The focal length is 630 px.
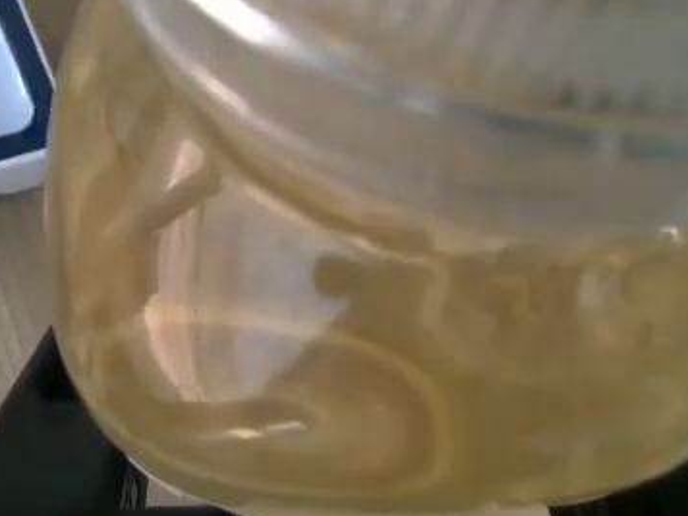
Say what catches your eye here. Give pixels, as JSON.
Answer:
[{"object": "jar", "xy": [426, 259]}]

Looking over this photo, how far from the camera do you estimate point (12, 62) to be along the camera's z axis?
0.273 meters

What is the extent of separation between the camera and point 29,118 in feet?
0.897

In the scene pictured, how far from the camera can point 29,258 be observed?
0.326 metres

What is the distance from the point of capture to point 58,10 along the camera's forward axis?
1.202 ft

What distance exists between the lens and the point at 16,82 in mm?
273
